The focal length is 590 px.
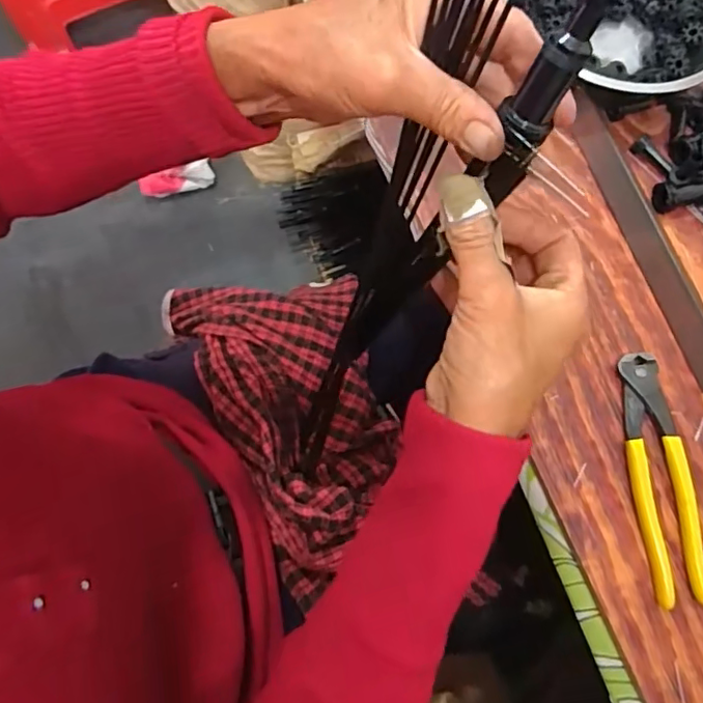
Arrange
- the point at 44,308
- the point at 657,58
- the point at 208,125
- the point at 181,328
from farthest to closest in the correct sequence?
the point at 44,308 > the point at 181,328 > the point at 657,58 > the point at 208,125

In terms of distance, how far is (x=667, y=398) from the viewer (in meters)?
0.416

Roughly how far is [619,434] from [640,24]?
1.255ft

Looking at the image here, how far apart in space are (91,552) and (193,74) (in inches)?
8.99

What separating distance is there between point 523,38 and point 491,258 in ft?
0.314

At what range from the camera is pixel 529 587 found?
1087 millimetres

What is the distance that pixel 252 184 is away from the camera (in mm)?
1299

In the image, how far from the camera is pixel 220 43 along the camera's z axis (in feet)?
0.858

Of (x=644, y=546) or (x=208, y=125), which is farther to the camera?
(x=644, y=546)

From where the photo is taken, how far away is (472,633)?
1149 millimetres

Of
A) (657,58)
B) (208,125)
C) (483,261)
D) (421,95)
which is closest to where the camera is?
(421,95)

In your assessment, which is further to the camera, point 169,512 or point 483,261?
point 169,512

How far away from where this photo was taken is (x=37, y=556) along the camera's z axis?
0.272 m

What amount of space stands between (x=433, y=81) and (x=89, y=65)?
17.2 cm

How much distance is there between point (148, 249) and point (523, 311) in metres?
1.145

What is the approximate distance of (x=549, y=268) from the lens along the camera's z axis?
28.5cm

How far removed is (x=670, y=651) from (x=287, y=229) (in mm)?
1023

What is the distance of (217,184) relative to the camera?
1.291 metres

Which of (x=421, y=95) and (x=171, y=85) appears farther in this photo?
(x=171, y=85)

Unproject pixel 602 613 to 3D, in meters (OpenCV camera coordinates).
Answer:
(0.171, 0.172, 0.398)

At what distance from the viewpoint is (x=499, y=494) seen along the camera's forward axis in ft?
0.881

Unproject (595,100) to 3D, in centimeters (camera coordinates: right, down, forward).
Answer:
(21.3, -22.0, 46.6)

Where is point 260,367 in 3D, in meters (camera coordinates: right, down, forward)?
(-0.079, 0.010, 0.572)
